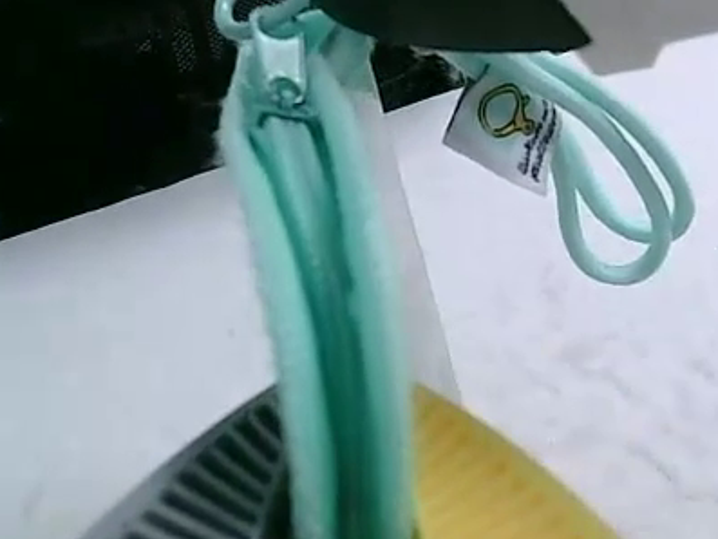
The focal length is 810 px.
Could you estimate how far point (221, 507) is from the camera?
0.097 m

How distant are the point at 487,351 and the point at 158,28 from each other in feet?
1.116

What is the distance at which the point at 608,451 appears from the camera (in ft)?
1.056

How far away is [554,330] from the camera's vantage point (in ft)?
1.239

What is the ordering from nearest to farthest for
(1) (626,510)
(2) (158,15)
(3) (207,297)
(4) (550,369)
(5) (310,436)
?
(5) (310,436), (1) (626,510), (4) (550,369), (3) (207,297), (2) (158,15)

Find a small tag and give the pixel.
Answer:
[505,129]

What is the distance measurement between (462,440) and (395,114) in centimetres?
46.1

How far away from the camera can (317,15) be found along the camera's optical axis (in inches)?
6.53

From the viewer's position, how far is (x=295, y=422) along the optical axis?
0.359 feet

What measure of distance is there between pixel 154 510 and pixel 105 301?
369 millimetres

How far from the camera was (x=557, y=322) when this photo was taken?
38.0 cm

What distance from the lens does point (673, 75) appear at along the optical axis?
0.544m

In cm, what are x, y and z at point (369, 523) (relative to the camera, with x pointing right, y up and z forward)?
(0.1, -3.2, 10.5)

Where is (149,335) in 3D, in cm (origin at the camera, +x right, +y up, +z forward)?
(-10.5, -3.3, 41.9)

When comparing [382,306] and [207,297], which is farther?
[207,297]

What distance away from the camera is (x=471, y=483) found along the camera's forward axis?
0.349 feet

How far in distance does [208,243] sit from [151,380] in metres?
0.104

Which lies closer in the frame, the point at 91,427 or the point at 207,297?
the point at 91,427
